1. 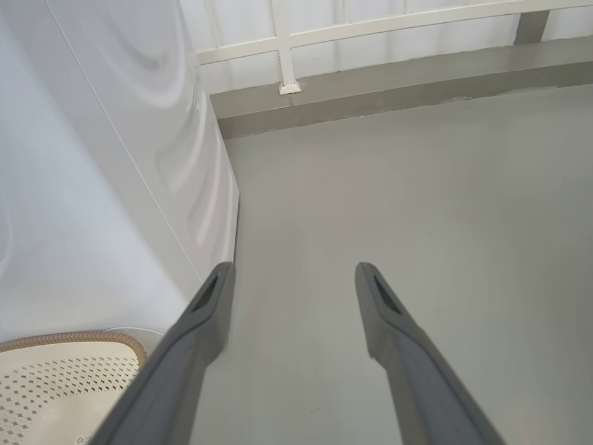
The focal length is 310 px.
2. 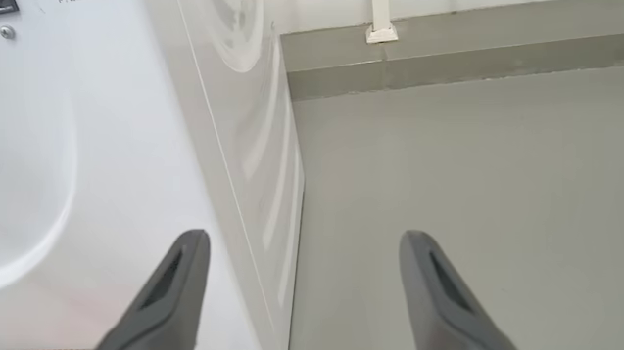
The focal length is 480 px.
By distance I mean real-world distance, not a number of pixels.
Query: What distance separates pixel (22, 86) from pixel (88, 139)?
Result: 5.8 centimetres
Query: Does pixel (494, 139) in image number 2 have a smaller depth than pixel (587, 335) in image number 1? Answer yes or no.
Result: No
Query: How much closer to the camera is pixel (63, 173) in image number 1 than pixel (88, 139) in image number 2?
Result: 8.6 centimetres
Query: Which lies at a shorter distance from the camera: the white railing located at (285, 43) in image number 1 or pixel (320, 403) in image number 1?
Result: Pixel (320, 403) in image number 1
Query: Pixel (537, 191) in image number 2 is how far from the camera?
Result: 79.5 centimetres
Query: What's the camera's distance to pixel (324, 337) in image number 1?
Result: 48.7 centimetres
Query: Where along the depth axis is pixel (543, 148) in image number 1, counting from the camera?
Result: 79.6 centimetres
